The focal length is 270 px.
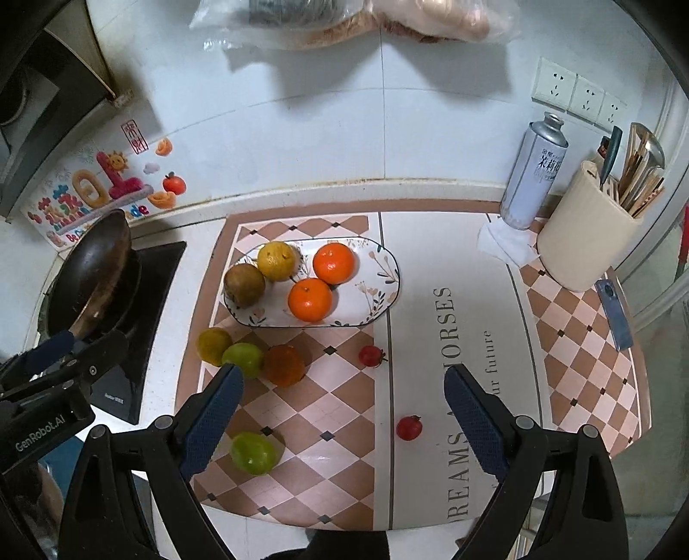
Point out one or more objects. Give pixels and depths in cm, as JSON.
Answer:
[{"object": "oval plate", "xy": [383, 280], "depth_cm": 40.9}]

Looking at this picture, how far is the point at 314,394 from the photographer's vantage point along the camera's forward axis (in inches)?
13.56

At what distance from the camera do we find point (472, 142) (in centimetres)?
39.2

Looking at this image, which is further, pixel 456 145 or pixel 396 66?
pixel 456 145

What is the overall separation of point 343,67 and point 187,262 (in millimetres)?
476

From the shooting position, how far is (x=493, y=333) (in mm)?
358

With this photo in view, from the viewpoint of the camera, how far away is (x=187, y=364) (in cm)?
38.1

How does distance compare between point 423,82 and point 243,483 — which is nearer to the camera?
point 243,483

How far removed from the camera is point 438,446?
290 millimetres

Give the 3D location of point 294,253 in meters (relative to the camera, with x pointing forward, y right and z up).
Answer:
(0.412, -0.075, 0.061)

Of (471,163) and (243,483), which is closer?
(243,483)

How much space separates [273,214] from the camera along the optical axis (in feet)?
1.746

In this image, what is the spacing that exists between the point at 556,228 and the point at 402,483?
1.573ft

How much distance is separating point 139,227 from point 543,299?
94.2 centimetres

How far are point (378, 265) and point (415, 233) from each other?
0.360 feet

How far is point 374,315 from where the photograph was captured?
367mm

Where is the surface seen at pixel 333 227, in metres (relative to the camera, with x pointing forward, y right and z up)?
(0.494, -0.018, 0.124)

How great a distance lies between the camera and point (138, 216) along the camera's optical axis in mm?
537
